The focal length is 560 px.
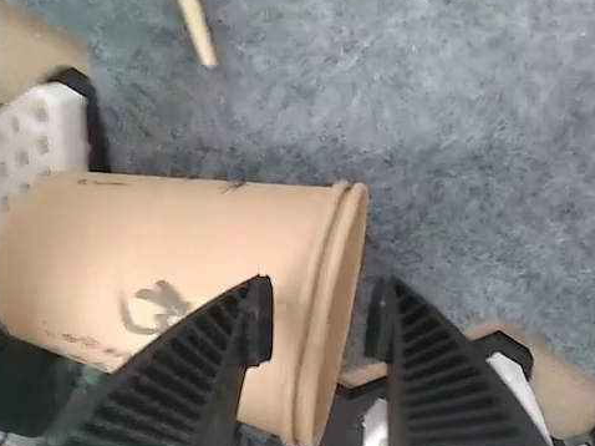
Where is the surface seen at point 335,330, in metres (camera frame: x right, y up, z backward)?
(0.012, -0.034, -0.180)

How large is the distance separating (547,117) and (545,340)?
0.08 metres

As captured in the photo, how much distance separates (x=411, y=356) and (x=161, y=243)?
6.9 cm

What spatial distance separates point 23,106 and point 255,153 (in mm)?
73

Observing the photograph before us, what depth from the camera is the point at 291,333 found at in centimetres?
12.9

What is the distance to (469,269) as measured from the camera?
18.8 centimetres

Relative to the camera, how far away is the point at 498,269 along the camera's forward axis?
0.611 feet

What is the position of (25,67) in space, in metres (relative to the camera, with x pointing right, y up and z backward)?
(-0.092, 0.052, -0.193)

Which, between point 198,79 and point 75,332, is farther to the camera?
point 198,79

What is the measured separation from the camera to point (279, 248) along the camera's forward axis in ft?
0.44

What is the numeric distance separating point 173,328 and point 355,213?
0.185 feet

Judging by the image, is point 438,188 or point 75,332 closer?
point 75,332

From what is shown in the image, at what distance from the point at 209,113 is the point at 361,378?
11.0cm

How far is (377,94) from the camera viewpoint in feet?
0.57

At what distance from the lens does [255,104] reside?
0.18 metres

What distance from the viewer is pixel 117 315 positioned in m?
0.14

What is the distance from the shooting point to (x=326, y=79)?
176mm

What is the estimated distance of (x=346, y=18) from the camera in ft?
0.55

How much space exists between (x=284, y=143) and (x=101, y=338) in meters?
0.08

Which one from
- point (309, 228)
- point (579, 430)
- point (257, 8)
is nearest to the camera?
point (309, 228)

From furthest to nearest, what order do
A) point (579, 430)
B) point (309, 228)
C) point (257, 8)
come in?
point (579, 430), point (257, 8), point (309, 228)

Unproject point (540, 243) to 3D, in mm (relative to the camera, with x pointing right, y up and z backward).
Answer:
(79, -7, -181)

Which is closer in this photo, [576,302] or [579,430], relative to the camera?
[576,302]
